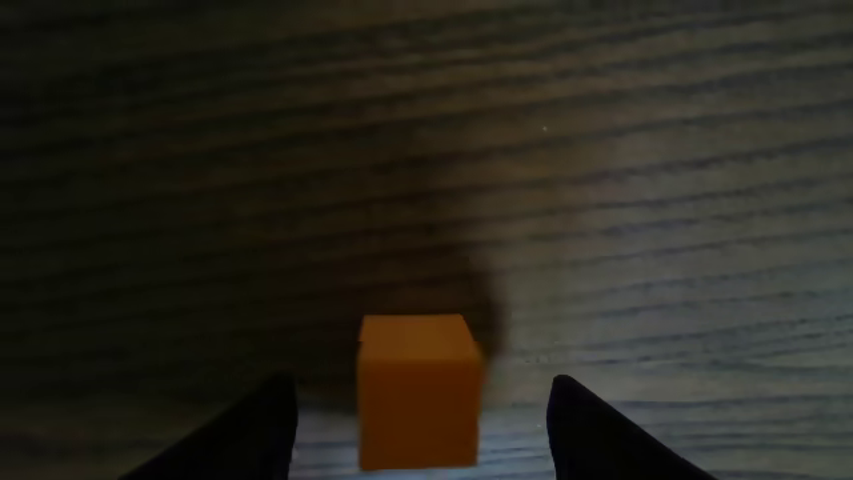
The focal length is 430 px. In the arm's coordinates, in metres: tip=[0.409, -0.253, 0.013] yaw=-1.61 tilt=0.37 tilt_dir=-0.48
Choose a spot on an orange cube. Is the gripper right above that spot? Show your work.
Orange cube: at (416, 380)
Spot straight below the gripper: (418, 400)
Offset right in the image ≈ -0.001 m
Offset up in the image ≈ 0.008 m
Image right, in the arm's axes = (cos(yaw), sin(yaw)) = (cos(-1.61), sin(-1.61)) = (-0.039, -0.999)
Image up, in the arm's axes = (-sin(yaw), cos(yaw)) = (0.999, -0.039)
Move = offset right * image right + offset up * image up = -0.001 * (-0.039, -0.999) + 0.008 * (0.999, -0.039) = (0.008, 0.001) m
Target = tip + move = (0.409, -0.253) + (0.008, 0.001) = (0.417, -0.252) m
Length of the move = sqrt(0.008^2 + 0.001^2) = 0.008 m
Lined up (within 0.02 m)? 0.008 < 0.02, so yes
